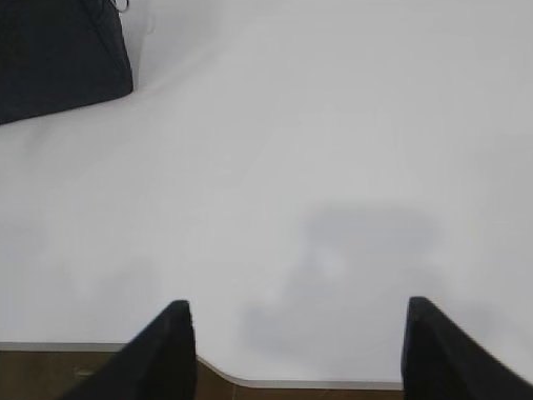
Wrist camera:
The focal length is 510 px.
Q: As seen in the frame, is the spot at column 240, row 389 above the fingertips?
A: no
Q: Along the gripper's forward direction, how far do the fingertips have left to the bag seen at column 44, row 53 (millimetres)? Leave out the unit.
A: 369
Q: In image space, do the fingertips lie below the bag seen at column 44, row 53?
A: yes
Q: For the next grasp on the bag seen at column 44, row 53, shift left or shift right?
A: left
